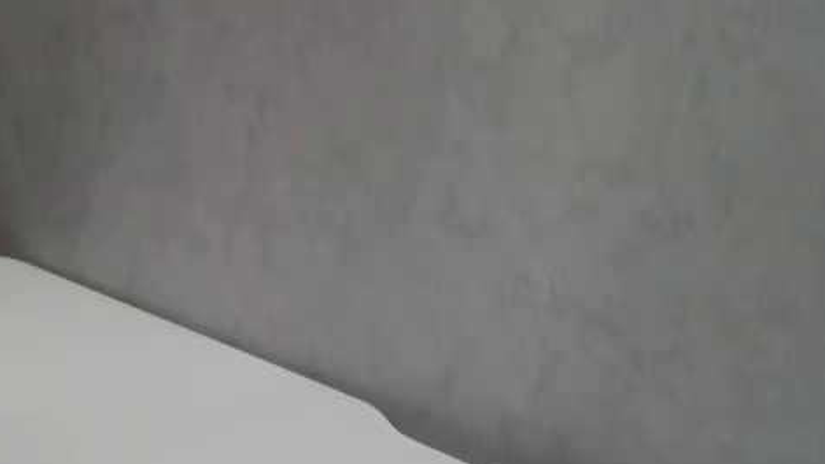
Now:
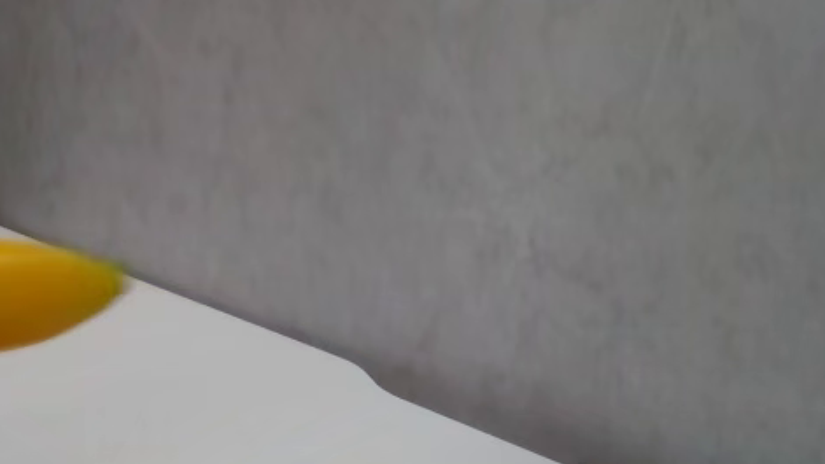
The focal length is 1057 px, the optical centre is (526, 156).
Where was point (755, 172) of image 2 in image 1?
[777, 222]
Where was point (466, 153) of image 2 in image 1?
[487, 197]
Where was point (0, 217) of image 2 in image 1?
[23, 253]
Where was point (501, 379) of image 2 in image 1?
[519, 425]
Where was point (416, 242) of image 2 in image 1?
[435, 286]
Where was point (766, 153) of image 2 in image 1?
[787, 203]
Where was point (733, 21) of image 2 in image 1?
[754, 71]
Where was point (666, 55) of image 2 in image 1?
[687, 103]
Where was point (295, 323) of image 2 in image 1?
[313, 364]
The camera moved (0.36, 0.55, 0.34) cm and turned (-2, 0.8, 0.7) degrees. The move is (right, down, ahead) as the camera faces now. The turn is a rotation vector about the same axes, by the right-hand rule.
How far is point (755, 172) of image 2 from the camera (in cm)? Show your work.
Match in image 1: (777, 222)
Lens distortion: small
With the camera's turn undone = (777, 222) rotated by (2, -0.8, -0.7) degrees = (762, 182)
Disparity in y = 182 - 172 = 10 px
Pixels from centre = 182 - 156 = 26 px
Depth = (focal length * move down - pixels from centre * move ahead) / disparity = (1057 * 0.55 - 26 * 0.34) / 10 = (581.35 - 8.84) / 10 = 572.51 / 10 = 57.3 cm
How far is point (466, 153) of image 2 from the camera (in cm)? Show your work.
Match in image 1: (487, 197)
Lens distortion: small
With the camera's turn undone = (487, 197) rotated by (2, -0.8, -0.7) degrees = (473, 161)
Disparity in y = 161 - 153 = 8 px, too small to triangulate
Depth by eye ≈ 65.2 cm
